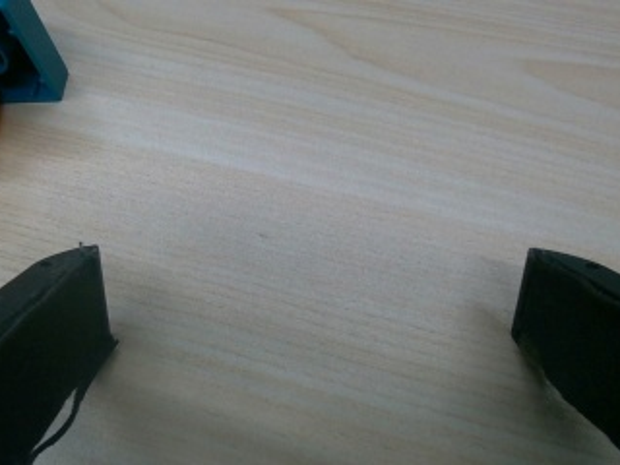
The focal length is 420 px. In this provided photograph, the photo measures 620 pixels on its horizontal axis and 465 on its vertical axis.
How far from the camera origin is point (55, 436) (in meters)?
0.080

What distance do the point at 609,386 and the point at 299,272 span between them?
62 mm

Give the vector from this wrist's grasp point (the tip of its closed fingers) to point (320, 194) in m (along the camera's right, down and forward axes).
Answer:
(0.004, -0.017, 0.002)

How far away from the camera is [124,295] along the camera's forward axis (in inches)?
3.83

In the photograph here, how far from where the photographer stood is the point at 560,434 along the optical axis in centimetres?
9.2

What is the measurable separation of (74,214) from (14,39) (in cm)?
5.1

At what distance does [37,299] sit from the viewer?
0.196 ft

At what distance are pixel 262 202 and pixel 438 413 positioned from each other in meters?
0.065

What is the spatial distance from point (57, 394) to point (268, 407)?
0.138 ft

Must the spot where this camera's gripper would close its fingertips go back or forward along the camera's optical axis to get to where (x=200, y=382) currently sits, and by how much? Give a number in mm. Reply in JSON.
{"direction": "back", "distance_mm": 23}

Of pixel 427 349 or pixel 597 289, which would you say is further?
pixel 427 349

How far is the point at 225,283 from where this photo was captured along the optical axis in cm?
10.1

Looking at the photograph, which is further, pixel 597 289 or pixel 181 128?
pixel 181 128

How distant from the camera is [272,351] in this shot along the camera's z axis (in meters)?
0.095

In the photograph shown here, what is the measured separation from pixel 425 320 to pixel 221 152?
0.230ft

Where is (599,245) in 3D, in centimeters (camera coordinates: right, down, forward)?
(7.4, 0.3, 11.4)

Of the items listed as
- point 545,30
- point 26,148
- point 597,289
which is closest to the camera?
point 597,289

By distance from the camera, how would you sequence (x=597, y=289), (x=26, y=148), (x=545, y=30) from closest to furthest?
(x=597, y=289) < (x=26, y=148) < (x=545, y=30)

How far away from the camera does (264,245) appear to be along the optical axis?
10.6 centimetres

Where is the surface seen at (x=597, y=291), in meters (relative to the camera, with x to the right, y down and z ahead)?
(0.045, 0.009, 0.070)

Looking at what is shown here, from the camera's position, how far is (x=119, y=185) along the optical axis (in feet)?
0.364

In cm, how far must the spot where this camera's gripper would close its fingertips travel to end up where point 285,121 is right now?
4.2

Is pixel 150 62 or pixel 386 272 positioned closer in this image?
pixel 386 272

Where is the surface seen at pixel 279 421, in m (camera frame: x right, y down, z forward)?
(-0.006, 0.040, 0.088)

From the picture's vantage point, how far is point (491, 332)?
0.101m

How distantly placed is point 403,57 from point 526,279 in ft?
0.291

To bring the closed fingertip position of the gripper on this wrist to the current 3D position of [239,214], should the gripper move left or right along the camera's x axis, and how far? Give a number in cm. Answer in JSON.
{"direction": "left", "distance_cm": 1.7}
